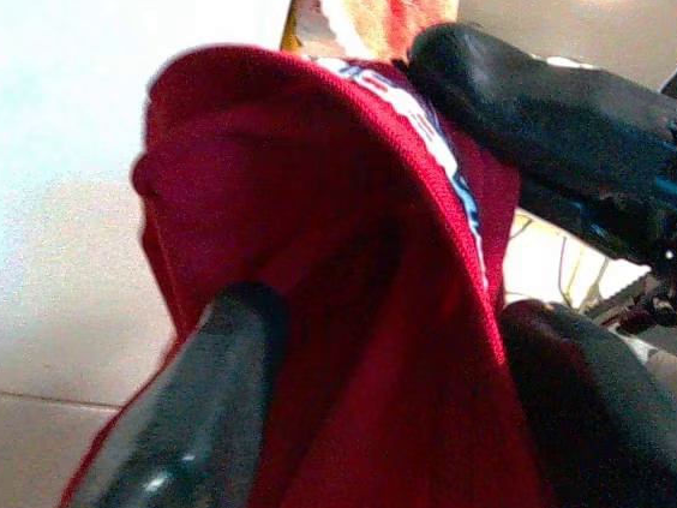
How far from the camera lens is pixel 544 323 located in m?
0.08

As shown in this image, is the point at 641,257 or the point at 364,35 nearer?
the point at 641,257

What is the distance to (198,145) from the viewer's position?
9.7 centimetres

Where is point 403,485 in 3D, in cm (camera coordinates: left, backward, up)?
(-1.3, -9.7, -4.7)

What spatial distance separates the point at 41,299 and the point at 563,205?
251mm

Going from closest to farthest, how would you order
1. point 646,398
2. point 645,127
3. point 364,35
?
1. point 646,398
2. point 645,127
3. point 364,35

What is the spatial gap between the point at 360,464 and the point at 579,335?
0.05 meters

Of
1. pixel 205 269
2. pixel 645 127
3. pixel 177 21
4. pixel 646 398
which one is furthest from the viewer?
pixel 177 21

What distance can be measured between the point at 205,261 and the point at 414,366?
0.05 meters

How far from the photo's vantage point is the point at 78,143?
0.777 ft

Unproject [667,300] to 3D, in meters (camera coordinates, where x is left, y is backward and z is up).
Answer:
(-0.075, -0.107, -0.011)

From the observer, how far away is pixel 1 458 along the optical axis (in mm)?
270

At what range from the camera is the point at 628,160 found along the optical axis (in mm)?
96

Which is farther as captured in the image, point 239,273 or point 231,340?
point 239,273

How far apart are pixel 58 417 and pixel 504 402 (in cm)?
27.7

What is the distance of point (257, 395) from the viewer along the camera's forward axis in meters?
0.07

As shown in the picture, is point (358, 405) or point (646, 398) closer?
point (646, 398)

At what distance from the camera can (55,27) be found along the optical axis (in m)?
0.22

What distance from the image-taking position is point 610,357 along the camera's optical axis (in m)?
0.07

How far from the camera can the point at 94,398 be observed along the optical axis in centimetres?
27.6

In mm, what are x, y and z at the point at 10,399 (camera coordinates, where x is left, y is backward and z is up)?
(177, -262, -78)

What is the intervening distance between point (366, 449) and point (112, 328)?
0.21 m

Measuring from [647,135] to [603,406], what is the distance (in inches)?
2.35
